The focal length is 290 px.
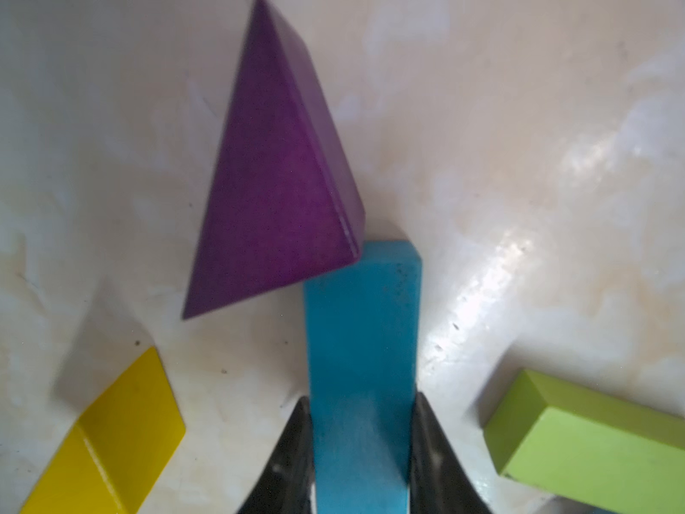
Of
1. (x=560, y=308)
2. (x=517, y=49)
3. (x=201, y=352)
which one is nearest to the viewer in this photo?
(x=517, y=49)

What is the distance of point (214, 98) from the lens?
0.077 m

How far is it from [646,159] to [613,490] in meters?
0.094

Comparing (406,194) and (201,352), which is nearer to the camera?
(406,194)

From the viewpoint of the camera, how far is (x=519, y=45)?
0.063 m

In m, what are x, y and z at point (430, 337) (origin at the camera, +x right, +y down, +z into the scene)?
(0.029, 0.024, 0.093)

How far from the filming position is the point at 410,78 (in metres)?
0.068

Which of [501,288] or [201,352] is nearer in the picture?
[501,288]

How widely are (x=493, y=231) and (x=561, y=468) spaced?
0.073m

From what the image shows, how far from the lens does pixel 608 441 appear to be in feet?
0.265

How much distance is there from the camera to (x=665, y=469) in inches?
3.20

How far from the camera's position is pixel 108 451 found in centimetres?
8.9

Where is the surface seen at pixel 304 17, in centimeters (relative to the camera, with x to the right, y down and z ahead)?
(-0.9, -5.3, 6.7)

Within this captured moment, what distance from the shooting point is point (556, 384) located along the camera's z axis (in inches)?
3.49

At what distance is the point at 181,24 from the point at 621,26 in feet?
0.335

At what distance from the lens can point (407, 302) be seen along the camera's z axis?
7.3 cm

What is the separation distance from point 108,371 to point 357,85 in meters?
0.131

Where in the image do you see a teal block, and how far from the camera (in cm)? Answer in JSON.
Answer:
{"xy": [360, 321], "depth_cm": 7.5}

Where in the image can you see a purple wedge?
(276, 186)
